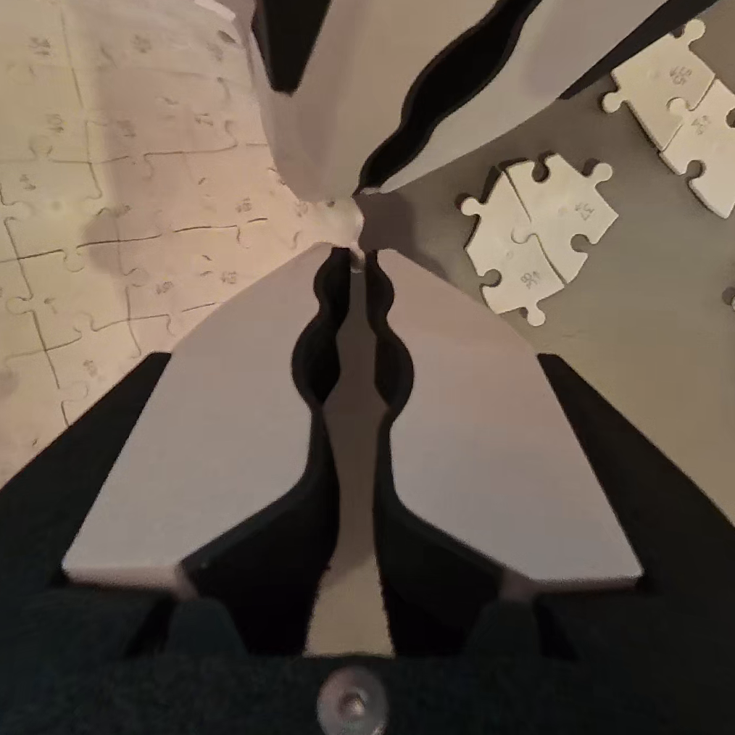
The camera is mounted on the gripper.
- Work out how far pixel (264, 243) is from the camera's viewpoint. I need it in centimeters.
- Approximately 16.0 cm.
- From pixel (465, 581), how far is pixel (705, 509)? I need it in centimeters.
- It comes to 3.1 cm.
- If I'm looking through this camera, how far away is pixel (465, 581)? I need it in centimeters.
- Roughly 7.0 cm from the viewpoint.
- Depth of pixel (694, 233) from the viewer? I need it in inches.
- 7.1 in or so.
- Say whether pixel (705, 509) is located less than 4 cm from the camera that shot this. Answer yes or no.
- no
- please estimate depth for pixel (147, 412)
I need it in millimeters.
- It's roughly 84 mm from the lens.
